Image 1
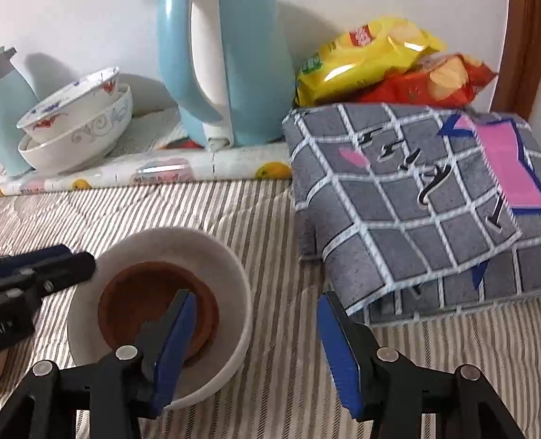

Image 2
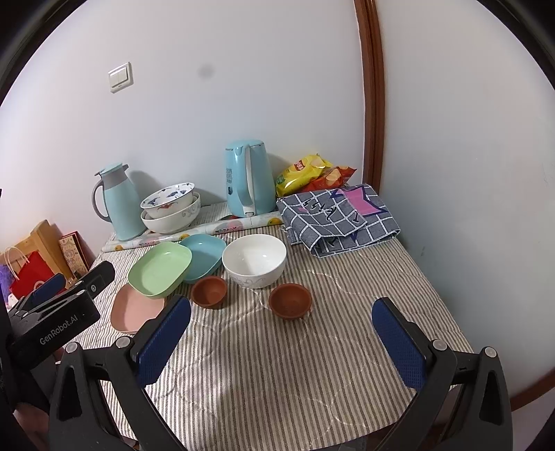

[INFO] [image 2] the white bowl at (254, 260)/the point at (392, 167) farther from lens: The point at (392, 167).
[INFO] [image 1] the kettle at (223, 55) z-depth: 0.243 m.
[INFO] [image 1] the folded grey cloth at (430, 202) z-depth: 0.207 m.
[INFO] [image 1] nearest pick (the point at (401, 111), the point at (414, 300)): The point at (414, 300).
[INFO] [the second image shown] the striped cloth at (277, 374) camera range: 0.268 m.
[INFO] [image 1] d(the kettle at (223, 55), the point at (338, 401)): 0.299 m.
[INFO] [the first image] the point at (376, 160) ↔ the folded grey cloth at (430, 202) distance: 0.055 m.
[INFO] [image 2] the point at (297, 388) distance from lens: 0.249 m.
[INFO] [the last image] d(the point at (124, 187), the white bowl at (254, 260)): 0.477 m.
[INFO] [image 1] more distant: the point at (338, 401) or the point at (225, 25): The point at (225, 25).
